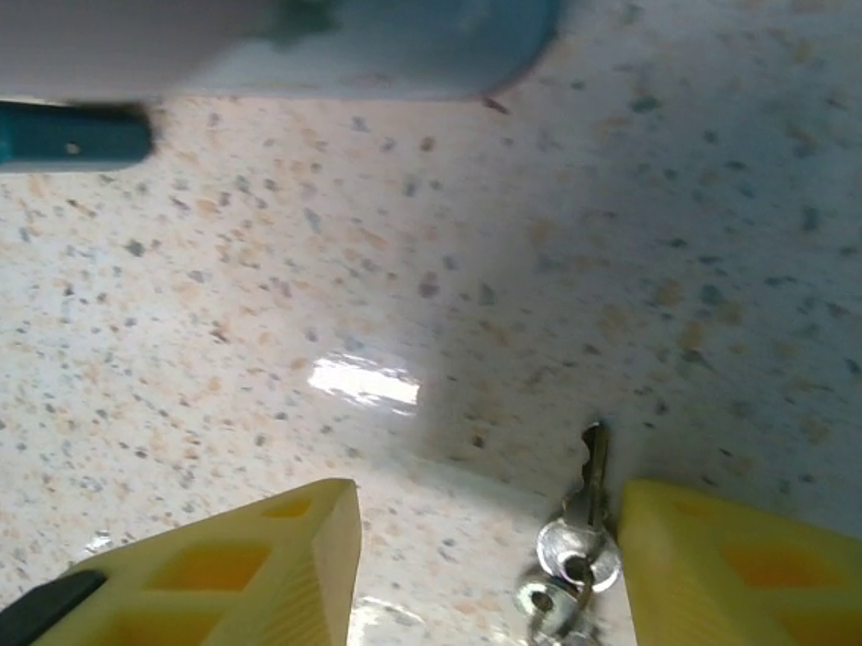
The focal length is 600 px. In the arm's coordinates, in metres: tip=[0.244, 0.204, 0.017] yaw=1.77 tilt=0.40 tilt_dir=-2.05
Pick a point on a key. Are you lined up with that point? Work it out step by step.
Key: pixel (576, 538)
Spot straight below the gripper: (504, 481)
Gap right in the image ≈ 0.013 m
Gap up in the image ≈ -0.009 m
Image right, in the arm's axes = (cos(yaw), sin(yaw)) = (cos(1.77), sin(1.77)) = (-0.198, 0.980)
Image up, in the arm's axes = (-sin(yaw), cos(yaw)) = (-0.980, -0.198)
Move = gap right × image right + gap up × image up = 0.013 × (-0.198, 0.980) + (-0.009) × (-0.980, -0.198) = (0.006, 0.015) m
New position = tip + move = (0.244, 0.204) + (0.006, 0.015) = (0.250, 0.219) m
Distance to move = √(0.006² + 0.015²) = 0.016 m
Lined up (within 0.02 m)? 0.016 < 0.02, so yes
